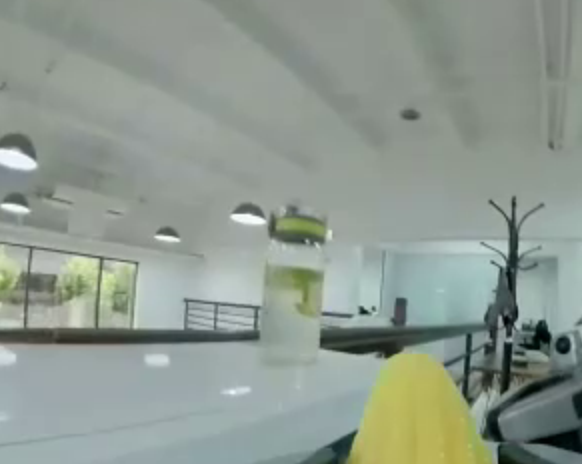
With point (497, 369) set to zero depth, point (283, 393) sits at -1.30 m.
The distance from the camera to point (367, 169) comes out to 4.94 m.
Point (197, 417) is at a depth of 0.17 m.
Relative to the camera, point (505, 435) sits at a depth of 0.12 m.
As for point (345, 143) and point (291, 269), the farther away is point (345, 143).
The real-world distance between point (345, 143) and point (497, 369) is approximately 3.95 m.
